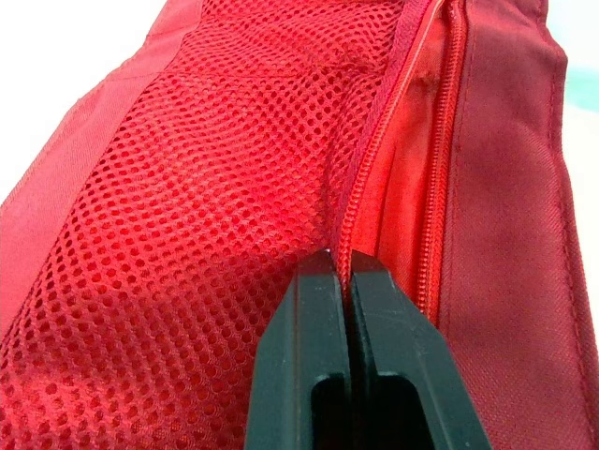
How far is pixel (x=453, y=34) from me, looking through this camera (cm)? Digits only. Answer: 12.6
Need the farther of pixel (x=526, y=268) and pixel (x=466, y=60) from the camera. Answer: pixel (x=466, y=60)
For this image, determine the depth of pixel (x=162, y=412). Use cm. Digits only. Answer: 8.2
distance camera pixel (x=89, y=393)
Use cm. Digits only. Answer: 8.5
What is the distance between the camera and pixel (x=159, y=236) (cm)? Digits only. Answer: 10.5
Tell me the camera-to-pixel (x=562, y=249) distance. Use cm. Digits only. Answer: 9.7
